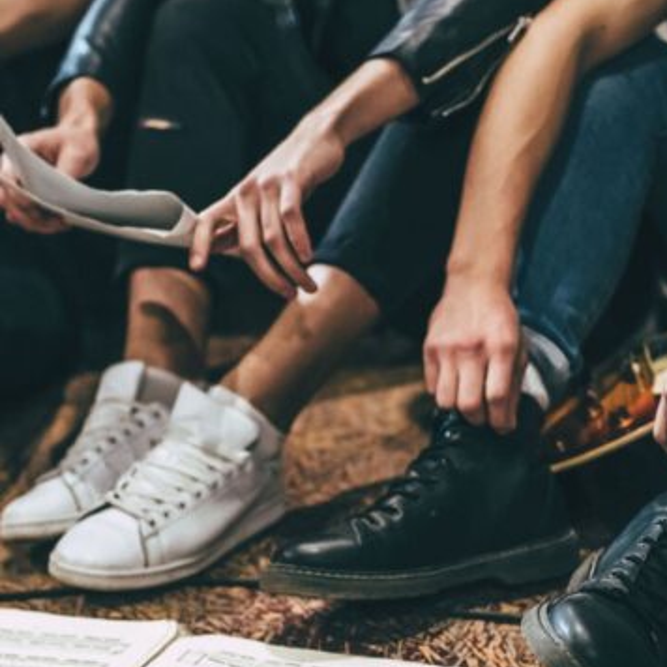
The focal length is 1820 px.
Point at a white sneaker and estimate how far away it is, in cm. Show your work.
Location: (182, 499)
Edge pixels: (74, 585), (270, 424)
Apparent size = √((270 − 74)² + (585 − 424)²) = 254 px
Real size ≈ 25.1 cm
Depth = focal length × real size ÷ apparent size = 1820 × 25.1 ÷ 254 = 179.9 cm
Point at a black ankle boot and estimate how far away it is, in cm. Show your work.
Location: (443, 523)
Edge pixels: (263, 587), (555, 482)
Apparent size = √((555 − 263)² + (587 − 482)²) = 310 px
Real size ≈ 28.2 cm
Depth = focal length × real size ÷ apparent size = 1820 × 28.2 ÷ 310 = 165.6 cm
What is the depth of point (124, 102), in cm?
205.6
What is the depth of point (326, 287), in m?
1.818
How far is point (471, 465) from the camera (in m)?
1.649
